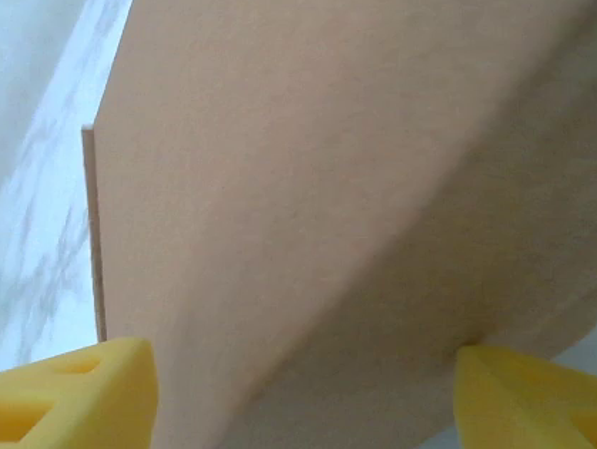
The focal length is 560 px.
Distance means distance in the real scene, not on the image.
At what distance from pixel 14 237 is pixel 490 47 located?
505 millimetres

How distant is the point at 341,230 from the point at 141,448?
49 millimetres

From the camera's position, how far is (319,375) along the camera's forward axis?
93mm

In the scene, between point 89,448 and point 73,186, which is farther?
point 73,186

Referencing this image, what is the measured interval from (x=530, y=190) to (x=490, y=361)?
0.099 ft

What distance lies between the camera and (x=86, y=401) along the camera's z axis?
0.071m

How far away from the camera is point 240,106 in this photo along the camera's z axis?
0.353 ft

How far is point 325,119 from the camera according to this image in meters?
0.082

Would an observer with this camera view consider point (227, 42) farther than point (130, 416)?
Yes

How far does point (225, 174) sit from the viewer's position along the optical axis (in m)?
0.110

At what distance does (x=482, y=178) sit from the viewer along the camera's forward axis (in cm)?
6.3

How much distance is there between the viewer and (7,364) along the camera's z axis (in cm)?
43.4

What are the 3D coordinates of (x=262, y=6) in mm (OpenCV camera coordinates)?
(-7, -41, 102)

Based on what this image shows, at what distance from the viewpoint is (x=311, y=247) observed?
3.27 inches

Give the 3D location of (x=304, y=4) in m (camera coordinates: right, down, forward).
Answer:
(0.001, -0.036, 0.089)

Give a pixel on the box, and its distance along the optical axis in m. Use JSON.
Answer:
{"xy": [391, 99], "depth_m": 0.070}

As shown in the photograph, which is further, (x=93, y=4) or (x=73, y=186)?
(x=93, y=4)

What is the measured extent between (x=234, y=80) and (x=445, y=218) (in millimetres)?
60
